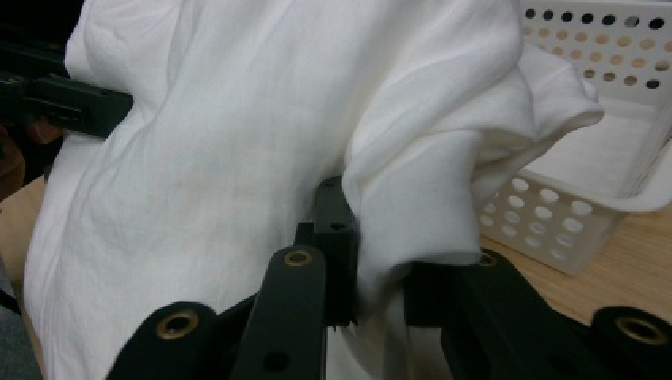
* **the basket at (603, 159) depth (inches):** 10.6
* **additional distance point (97, 127) beyond the cloth at (240, 159) (inches):** 2.9
* **point (519, 149) range from camera (inches):** 3.2
